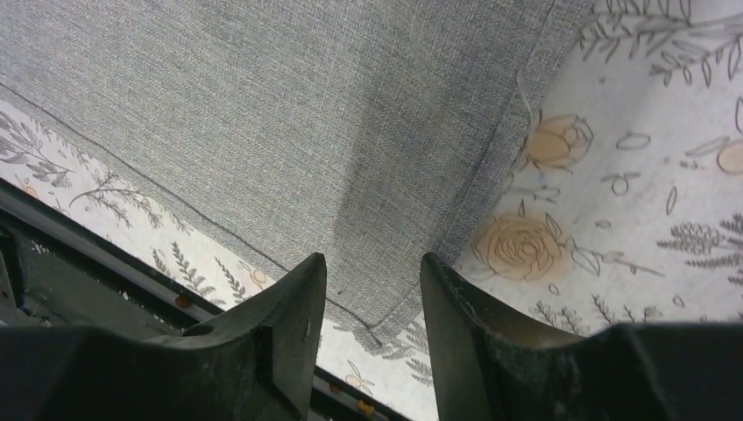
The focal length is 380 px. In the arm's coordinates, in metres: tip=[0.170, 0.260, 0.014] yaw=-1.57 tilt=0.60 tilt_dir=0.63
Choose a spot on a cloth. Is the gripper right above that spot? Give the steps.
Cloth: pixel (315, 122)
Where the gripper would land: (382, 249)
Offset right in the picture ≈ -0.027 m
Offset up in the picture ≈ 0.051 m
Picture right, in the arm's axes = (cos(yaw), sin(yaw)) = (cos(-1.57), sin(-1.57)) = (0.001, -1.000)
Picture up, in the arm's axes = (-sin(yaw), cos(yaw)) = (1.000, 0.001)
Move = offset right · picture right + offset up · picture up = -0.027 · (0.001, -1.000) + 0.051 · (1.000, 0.001) = (0.051, 0.027) m
New position = tip + move = (0.170, 0.260) + (0.051, 0.027) = (0.221, 0.287) m
Distance to move = √(0.051² + 0.027²) = 0.058 m
Lined up (within 0.02 m)? 0.058 ≥ 0.02, so no
